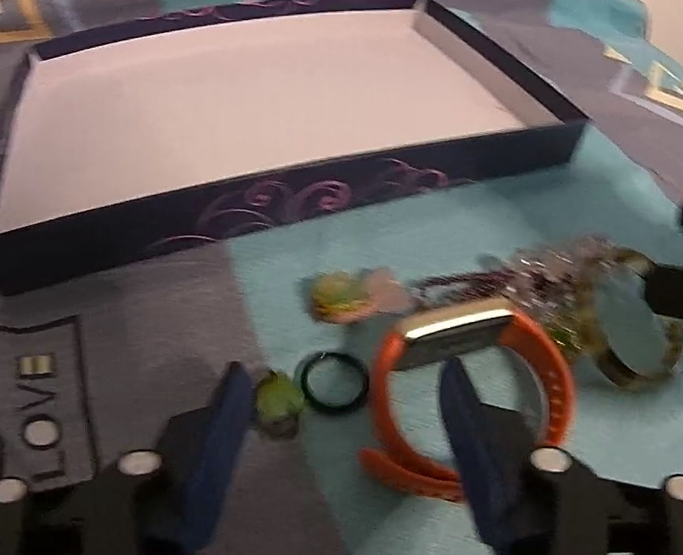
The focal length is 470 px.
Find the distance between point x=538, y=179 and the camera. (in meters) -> 0.225 m.
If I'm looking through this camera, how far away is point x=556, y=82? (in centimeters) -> 30.5 cm.
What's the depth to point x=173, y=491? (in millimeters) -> 72 mm.
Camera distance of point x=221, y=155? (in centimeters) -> 21.0 cm.
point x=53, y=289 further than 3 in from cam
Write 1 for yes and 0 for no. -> 1
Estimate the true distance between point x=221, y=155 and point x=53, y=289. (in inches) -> 3.9 in.
